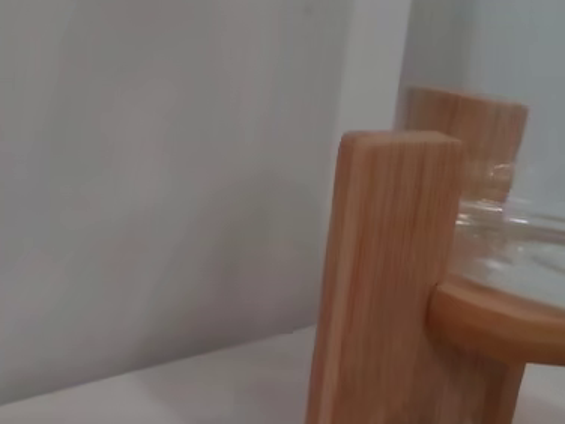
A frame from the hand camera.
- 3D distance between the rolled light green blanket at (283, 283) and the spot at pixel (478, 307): Not in view.
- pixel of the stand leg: (376, 349)
